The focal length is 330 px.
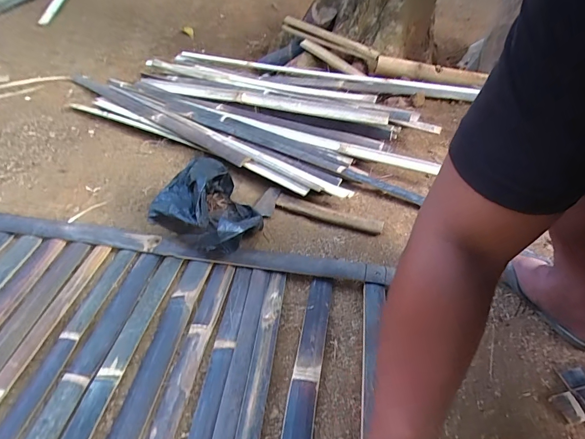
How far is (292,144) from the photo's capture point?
2.993 feet

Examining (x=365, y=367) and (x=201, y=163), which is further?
(x=201, y=163)

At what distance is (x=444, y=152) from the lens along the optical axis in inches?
38.22

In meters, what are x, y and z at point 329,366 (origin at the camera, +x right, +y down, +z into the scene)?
(0.057, 0.226, 0.513)

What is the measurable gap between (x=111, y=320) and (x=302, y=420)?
1.105 feet

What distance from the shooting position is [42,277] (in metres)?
0.61

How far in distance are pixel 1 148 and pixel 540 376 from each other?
1271mm

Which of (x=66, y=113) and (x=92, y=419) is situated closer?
(x=92, y=419)

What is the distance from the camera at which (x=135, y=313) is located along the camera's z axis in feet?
1.84

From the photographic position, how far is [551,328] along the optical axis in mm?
560

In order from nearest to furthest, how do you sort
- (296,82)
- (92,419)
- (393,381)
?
(393,381), (92,419), (296,82)

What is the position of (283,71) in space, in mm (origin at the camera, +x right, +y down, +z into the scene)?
(-32, -559, 1253)

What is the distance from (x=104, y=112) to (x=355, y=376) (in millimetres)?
1012

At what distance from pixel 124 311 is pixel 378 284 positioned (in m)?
0.43

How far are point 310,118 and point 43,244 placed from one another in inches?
28.05

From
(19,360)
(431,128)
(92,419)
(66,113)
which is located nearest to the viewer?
(92,419)

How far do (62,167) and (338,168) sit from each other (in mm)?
677

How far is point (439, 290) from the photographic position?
10.89 inches

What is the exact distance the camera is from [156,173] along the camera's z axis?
81.8 cm

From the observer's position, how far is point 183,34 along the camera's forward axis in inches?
68.10

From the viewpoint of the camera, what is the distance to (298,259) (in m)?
0.61

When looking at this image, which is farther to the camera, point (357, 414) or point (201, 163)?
point (201, 163)

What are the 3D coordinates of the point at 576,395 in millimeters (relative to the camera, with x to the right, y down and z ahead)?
(415, 257, 474)
